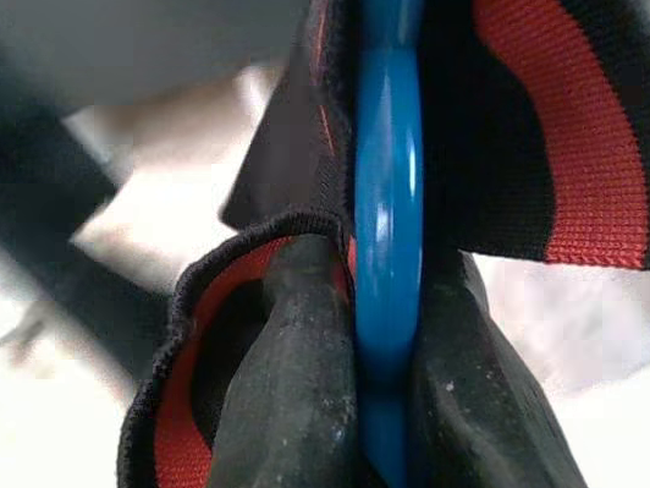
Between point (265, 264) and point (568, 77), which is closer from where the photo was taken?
point (568, 77)

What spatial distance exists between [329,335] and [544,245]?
0.111 ft

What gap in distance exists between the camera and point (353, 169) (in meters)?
0.07

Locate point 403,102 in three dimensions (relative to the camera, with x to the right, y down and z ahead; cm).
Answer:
(1.0, -1.8, 6.4)

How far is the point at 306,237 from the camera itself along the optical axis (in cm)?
8.9

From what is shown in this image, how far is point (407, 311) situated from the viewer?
0.208 feet

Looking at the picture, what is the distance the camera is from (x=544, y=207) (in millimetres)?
70

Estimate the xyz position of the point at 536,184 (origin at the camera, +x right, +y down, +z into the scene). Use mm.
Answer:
(31, -9, 71)

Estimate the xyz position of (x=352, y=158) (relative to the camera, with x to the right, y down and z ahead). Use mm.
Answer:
(4, -12, 68)

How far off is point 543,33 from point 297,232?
5.1 cm

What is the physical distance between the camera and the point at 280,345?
6.1 centimetres

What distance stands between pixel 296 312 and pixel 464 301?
0.92 inches

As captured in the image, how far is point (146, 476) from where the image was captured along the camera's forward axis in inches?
3.01

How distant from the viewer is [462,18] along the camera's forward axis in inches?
2.77

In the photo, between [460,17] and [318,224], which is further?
[318,224]

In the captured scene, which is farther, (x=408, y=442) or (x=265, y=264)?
(x=265, y=264)

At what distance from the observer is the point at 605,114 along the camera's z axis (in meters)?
0.06

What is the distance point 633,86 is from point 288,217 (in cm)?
5.7

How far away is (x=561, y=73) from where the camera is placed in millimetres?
63
